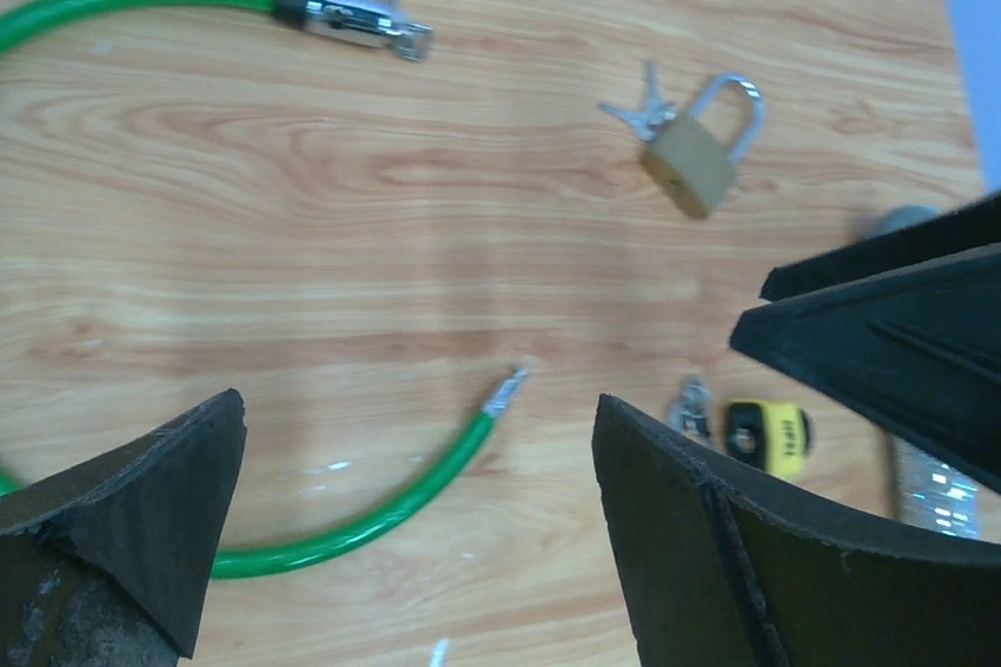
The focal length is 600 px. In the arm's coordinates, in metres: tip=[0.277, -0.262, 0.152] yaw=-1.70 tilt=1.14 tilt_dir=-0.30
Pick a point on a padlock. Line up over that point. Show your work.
Padlock: pixel (688, 160)
Where the gripper would land: (310, 438)
Error right in the image ≈ 0.219 m
Error up in the image ≈ 0.174 m
Image right, in the arm's axes = (cos(yaw), sin(yaw)) = (cos(-1.70), sin(-1.70)) = (-0.129, -0.992)
Image up, in the arm's axes = (-sin(yaw), cos(yaw)) = (0.992, -0.129)
Move = error right × image right + error up × image up = 0.219 × (-0.129, -0.992) + 0.174 × (0.992, -0.129) = (0.144, -0.240) m
New position = tip + move = (0.277, -0.262) + (0.144, -0.240) = (0.421, -0.502) m
Distance to move = √(0.144² + (-0.240)²) = 0.280 m
Lined up before the move (within 0.02 m)? 0.280 ≥ 0.02, so no
